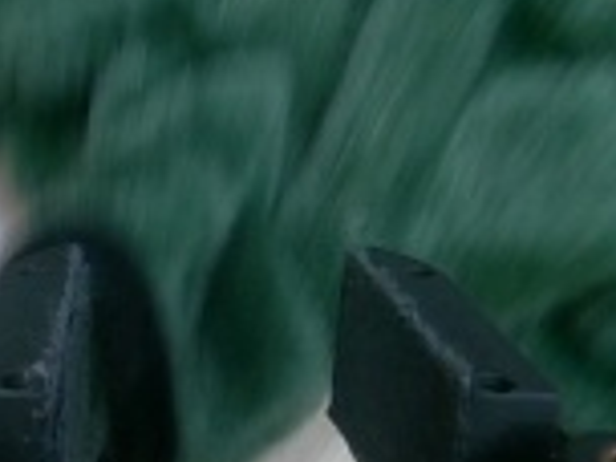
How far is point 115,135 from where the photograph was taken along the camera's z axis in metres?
0.16

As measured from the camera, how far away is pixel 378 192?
0.593ft

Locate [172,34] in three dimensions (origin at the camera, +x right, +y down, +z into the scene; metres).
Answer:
(-0.028, -0.040, 0.177)

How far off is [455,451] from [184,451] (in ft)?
0.27

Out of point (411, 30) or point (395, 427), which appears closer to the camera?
point (395, 427)

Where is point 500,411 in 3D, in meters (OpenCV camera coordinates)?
(0.016, 0.015, 0.078)

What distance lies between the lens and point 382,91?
7.34 inches

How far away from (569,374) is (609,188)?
3.7 centimetres

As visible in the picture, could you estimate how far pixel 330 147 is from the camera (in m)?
0.18

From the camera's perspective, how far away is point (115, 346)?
0.13m

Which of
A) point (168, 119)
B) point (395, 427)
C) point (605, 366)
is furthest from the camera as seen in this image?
point (605, 366)

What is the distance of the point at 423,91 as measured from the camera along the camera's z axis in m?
0.19

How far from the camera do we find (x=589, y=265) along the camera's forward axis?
183 mm

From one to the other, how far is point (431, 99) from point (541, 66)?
27 millimetres

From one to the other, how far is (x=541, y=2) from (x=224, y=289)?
9.7 cm

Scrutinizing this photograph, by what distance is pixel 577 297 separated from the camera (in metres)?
0.19

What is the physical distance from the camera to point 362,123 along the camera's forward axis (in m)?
0.18

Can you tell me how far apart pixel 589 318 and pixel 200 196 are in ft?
0.27

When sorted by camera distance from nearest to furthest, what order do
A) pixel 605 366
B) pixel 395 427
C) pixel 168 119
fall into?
pixel 395 427 < pixel 168 119 < pixel 605 366

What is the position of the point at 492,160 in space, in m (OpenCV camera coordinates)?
(0.035, -0.014, 0.186)

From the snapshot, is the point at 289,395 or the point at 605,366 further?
the point at 605,366

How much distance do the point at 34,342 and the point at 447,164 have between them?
0.12 meters
